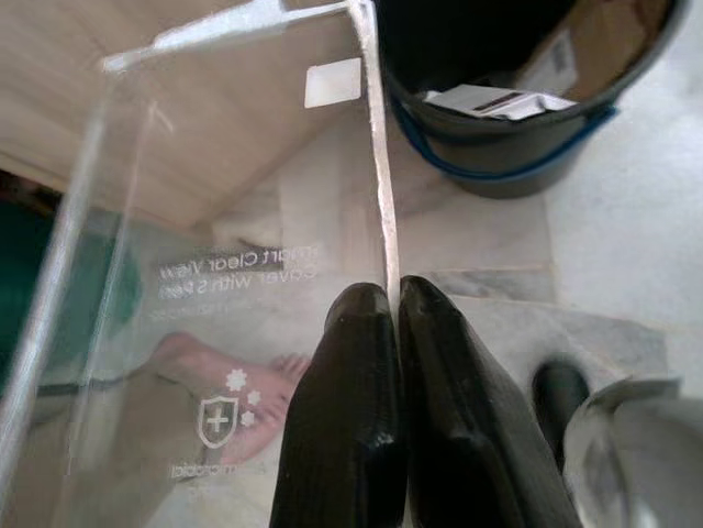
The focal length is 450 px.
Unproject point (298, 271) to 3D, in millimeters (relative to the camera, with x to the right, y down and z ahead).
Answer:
(-17, 2, 134)

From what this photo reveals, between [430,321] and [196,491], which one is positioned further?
[196,491]

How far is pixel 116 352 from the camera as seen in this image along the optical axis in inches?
5.24

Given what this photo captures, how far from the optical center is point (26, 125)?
18.93 inches

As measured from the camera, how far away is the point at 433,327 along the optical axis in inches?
2.90

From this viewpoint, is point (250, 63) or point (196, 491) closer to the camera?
point (196, 491)

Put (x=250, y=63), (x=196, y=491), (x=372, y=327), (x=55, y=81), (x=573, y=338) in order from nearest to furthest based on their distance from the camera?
1. (x=372, y=327)
2. (x=196, y=491)
3. (x=250, y=63)
4. (x=55, y=81)
5. (x=573, y=338)

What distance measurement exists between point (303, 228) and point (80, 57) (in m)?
0.451

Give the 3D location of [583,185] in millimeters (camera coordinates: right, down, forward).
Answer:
(352, -122, 680)

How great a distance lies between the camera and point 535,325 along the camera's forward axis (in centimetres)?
64.2

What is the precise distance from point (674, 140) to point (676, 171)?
0.051 metres

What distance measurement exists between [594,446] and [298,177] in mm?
286

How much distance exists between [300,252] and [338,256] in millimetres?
13

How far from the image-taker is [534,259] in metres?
0.670

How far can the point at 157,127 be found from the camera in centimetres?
15.4

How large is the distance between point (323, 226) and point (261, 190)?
29 millimetres

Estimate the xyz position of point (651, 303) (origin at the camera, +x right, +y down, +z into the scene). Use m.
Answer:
(0.407, 0.052, 0.605)

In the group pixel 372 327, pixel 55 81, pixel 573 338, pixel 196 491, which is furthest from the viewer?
pixel 573 338

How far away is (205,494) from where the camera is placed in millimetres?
114

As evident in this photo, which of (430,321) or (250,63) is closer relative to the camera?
(430,321)

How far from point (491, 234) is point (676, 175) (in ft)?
0.893

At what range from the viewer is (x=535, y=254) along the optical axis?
0.672 m

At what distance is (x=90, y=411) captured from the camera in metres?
0.129
